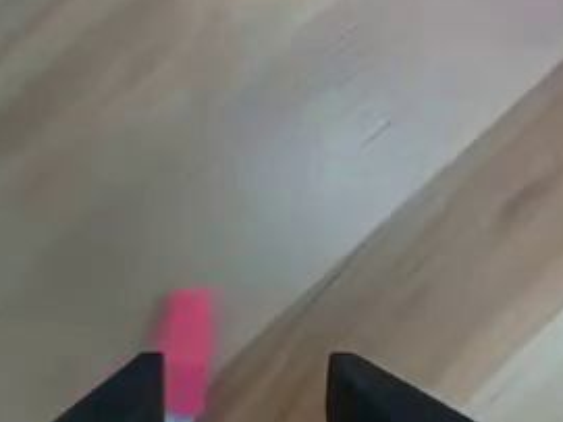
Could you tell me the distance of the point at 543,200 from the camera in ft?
0.54

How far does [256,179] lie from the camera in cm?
14.6

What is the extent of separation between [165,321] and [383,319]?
4.8 cm

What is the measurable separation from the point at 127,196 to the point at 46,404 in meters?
0.05

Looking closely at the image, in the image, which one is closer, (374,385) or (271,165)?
(374,385)

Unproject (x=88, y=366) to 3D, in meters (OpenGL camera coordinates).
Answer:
(-0.040, -0.032, -0.133)

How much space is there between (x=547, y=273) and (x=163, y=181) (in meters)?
0.09

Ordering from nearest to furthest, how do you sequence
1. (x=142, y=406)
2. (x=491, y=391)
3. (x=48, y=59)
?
1. (x=142, y=406)
2. (x=48, y=59)
3. (x=491, y=391)

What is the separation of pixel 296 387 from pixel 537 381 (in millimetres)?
57

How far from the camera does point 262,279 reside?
0.473ft

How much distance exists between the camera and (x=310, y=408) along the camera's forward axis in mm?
145

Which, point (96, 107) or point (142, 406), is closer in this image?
point (142, 406)

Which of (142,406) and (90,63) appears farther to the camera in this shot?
(90,63)

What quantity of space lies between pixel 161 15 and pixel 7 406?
3.42 inches

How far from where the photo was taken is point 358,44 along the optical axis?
0.507 ft

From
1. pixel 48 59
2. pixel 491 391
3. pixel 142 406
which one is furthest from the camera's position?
pixel 491 391

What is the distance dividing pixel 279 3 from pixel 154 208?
5.2 centimetres

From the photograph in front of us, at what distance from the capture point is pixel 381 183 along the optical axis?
153 mm

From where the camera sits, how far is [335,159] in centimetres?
15.1

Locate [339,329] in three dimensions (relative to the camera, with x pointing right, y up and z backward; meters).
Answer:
(0.012, -0.026, -0.148)

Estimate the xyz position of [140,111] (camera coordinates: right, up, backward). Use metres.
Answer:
(-0.030, 0.021, -0.140)

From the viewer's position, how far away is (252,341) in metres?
0.14

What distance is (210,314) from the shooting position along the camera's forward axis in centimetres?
14.1
